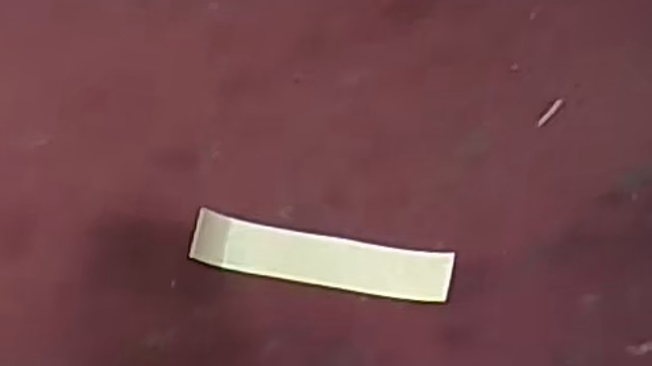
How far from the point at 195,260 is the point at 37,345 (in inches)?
3.25

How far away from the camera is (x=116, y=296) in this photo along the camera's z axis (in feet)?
1.388

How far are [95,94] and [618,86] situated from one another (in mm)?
274

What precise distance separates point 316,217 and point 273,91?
81 millimetres

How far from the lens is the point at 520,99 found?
48.1cm

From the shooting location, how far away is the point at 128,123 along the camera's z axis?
0.472 meters

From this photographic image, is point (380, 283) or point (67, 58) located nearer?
point (380, 283)

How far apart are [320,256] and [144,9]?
18.2 centimetres

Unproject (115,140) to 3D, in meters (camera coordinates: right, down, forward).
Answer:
(-0.109, -0.022, 0.466)

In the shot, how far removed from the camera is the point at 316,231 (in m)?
0.441

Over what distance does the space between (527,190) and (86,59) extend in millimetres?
243

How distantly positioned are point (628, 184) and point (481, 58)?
101 millimetres

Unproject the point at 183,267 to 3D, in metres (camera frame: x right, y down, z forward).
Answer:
(-0.068, 0.041, 0.431)

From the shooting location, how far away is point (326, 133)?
0.469m

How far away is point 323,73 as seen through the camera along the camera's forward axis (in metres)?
0.489

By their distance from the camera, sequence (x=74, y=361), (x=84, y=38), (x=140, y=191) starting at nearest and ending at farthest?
(x=74, y=361) < (x=140, y=191) < (x=84, y=38)

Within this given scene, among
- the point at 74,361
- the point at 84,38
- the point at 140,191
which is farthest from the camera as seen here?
the point at 84,38

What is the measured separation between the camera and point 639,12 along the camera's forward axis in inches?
19.72

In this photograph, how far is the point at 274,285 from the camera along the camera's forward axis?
430mm

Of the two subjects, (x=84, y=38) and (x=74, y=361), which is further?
(x=84, y=38)

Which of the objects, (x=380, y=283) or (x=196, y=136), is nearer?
(x=380, y=283)

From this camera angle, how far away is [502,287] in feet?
1.403

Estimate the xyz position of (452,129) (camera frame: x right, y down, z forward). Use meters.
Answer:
(0.065, -0.027, 0.473)
